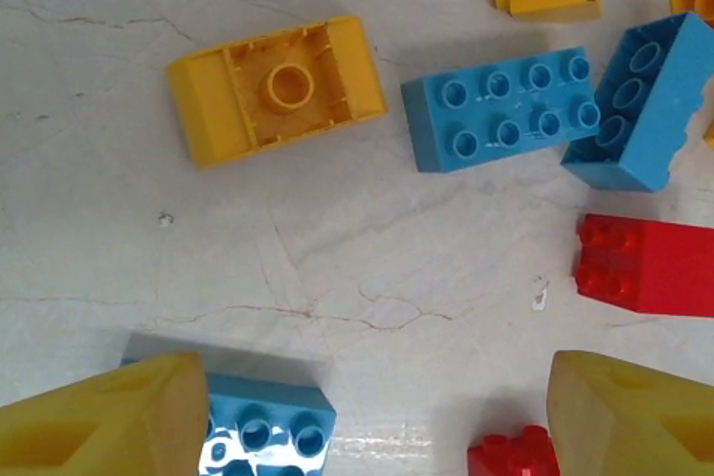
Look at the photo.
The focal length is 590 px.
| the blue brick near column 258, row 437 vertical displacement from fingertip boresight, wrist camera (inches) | 2.8 down |
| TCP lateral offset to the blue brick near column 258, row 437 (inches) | 1.3 left |
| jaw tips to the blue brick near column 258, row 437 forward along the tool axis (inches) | 1.9 |
